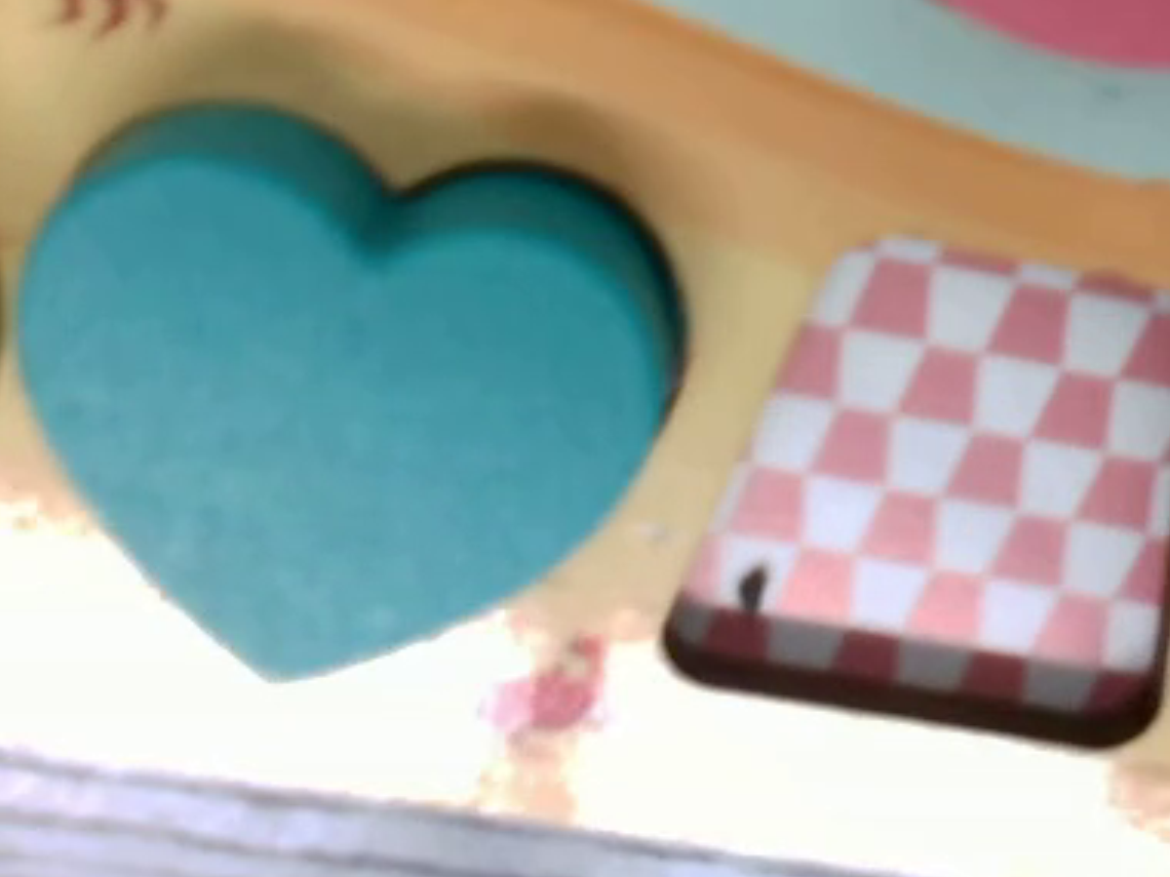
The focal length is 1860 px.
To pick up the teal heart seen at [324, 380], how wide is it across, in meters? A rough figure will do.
From the image, the width of the teal heart seen at [324, 380] is estimated at 0.04 meters.
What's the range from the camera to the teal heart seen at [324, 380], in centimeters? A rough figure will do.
Measured from the camera, the teal heart seen at [324, 380] is 11 centimeters away.
